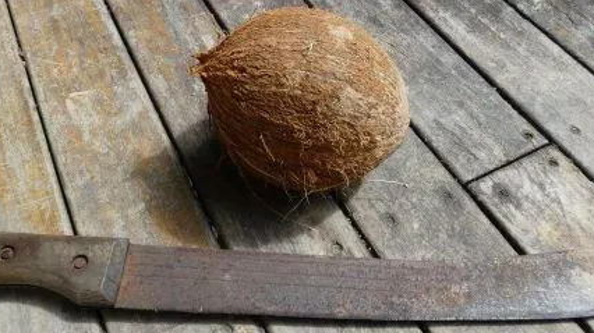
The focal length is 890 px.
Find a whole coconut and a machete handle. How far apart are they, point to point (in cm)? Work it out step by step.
Whole coconut: at (303, 99), depth ≈ 54.2 cm
Machete handle: at (9, 265), depth ≈ 55.2 cm
Offset across the image ≈ 20.9 cm
Depth offset = 55.2 - 54.2 = 1.0 cm
Distance = √(offset across the image² + depth offset²) = √(20.9² + 1.0²) = 20.9 cm
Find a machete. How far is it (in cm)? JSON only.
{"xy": [285, 280], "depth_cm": 56.8}
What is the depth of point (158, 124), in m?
0.668
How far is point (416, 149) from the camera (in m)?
0.667
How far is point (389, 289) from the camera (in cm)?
57.1
